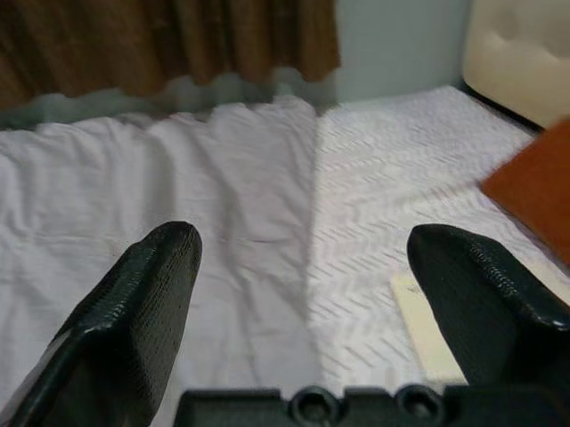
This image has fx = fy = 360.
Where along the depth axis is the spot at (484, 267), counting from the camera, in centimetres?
7.2 cm
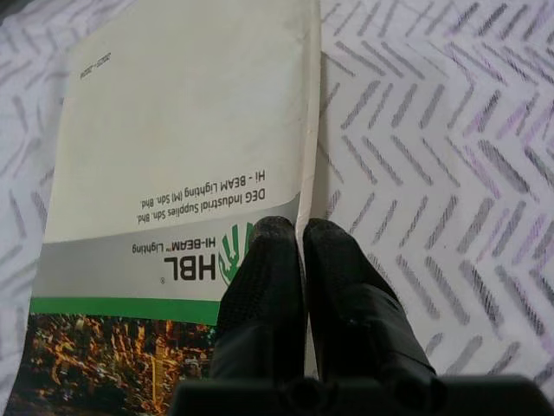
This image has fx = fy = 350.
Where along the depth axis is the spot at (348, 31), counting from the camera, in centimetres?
23.0 cm
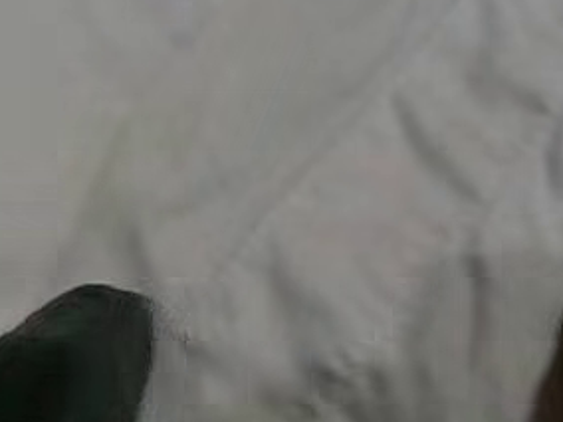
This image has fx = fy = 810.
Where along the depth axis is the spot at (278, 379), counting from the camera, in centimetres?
10.2 cm
